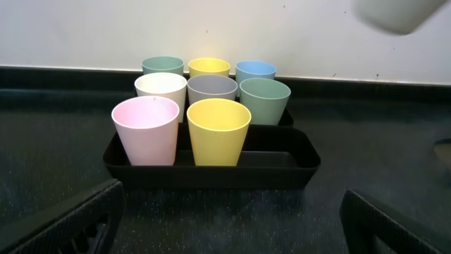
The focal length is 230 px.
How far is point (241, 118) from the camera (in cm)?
28.1
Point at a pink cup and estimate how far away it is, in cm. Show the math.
Position in the image: (144, 116)
Edges: (145, 96), (145, 164)
Size in pixels = 164 - 96 = 68 px
Physical size ~ 8.4 cm
Depth = focal length * physical size / size in pixels = 230 * 8.4 / 68 = 28.4 cm
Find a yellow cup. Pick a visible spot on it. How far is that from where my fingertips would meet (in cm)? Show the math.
Where the fingertips would meet: pixel (221, 212), depth ~ 9.6 cm
Yellow cup: pixel (218, 116), depth ~ 29.8 cm
Ahead = object depth - fingertip depth = 29.8 - 9.6 = 20.2 cm
Right of the fingertips ~ -0.2 cm
Down from the fingertips ~ -5.1 cm
Distance = sqrt(ahead**2 + right**2 + down**2) = sqrt(20.2**2 + (-0.2)**2 + (-5.1)**2) = 20.8 cm
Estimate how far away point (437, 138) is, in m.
0.42
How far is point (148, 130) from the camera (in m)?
0.24
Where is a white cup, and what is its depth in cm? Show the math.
Position in the image: (160, 84)
Edges: (143, 75), (185, 101)
Size in pixels = sqrt((185 - 143)**2 + (101 - 75)**2) = 49 px
Physical size ~ 7.7 cm
Depth = focal length * physical size / size in pixels = 230 * 7.7 / 49 = 36.1 cm
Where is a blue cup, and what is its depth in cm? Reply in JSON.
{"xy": [251, 66], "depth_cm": 42.8}
